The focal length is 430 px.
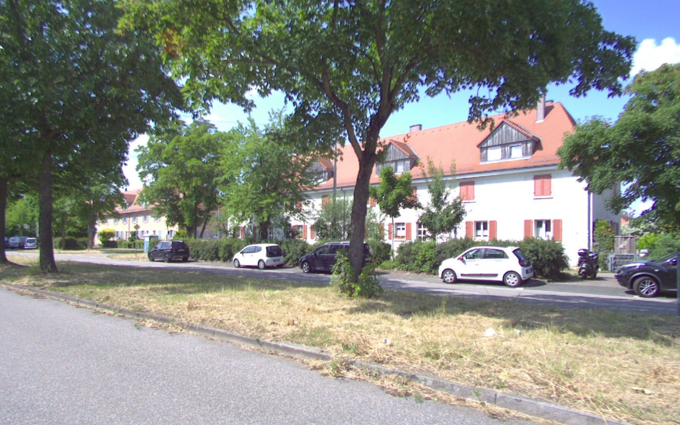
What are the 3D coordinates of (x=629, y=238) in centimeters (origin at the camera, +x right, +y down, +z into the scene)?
(1624, 145, 2507)

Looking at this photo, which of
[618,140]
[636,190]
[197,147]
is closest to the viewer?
[618,140]

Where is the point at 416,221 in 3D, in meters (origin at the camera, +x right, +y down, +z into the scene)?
(4.12, 0.50, 23.49)

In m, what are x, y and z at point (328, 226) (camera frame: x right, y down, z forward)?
(-0.77, 0.90, 27.37)

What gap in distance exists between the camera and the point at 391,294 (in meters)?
9.90

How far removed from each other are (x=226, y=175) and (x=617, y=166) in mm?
27853

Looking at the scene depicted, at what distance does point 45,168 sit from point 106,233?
233 feet

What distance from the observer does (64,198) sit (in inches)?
834

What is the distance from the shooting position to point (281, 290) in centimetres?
1038

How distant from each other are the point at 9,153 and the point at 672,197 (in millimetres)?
22463

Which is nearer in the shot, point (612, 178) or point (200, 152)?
point (612, 178)

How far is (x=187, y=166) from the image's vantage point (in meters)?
34.3

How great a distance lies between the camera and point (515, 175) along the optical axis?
29.4m

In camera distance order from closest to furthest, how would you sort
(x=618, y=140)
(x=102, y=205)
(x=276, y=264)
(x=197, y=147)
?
(x=618, y=140), (x=276, y=264), (x=197, y=147), (x=102, y=205)

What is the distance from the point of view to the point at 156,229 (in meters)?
66.8

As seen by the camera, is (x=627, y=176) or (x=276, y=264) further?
(x=276, y=264)

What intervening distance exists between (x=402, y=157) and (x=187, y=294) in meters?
28.6

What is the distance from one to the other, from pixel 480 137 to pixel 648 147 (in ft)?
58.2

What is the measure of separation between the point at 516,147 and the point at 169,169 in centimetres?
2915

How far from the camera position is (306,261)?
74.1 ft

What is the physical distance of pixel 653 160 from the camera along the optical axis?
16629mm

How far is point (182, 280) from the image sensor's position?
42.6ft

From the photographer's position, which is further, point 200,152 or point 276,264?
point 200,152
